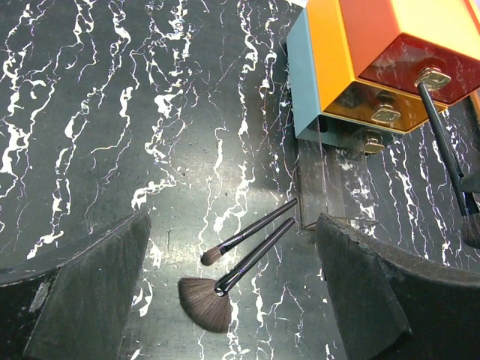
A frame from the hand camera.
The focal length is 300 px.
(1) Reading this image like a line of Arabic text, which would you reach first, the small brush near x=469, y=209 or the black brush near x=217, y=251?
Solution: The small brush.
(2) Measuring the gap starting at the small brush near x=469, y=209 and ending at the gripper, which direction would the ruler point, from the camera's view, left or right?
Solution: Left.
